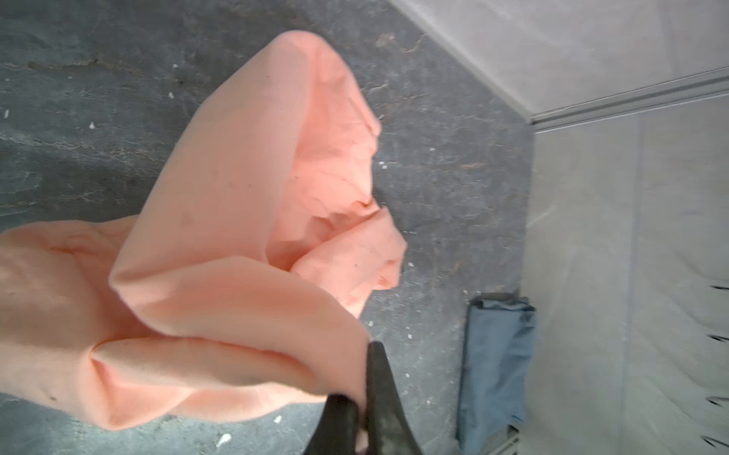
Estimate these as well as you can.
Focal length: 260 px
<question>Could you estimate how far the spot at (390, 34) is from the camera? In centimeters, please.</question>
<answer>35.4</answer>
<question>What distance is the spot at (83, 254) from the camera at? In centimeters, please.</question>
<answer>15.8</answer>
<question>Is the spot at (109, 205) at a shallower depth than the spot at (468, 218)? Reply YES or NO.</question>
<answer>YES</answer>
<question>what is distance between the spot at (468, 218) and the spot at (605, 36)
In centimeters, please.</question>
<answer>33.6</answer>
<question>Depth reading at the spot at (302, 58)? In centimeters, please.</question>
<answer>21.7</answer>
<question>Depth of the spot at (605, 36) from the viewer? In centimeters, please.</question>
<answer>40.1</answer>
<question>How far away does the spot at (379, 150) sit from the point where this was shot? In centimeters, please.</question>
<answer>34.9</answer>
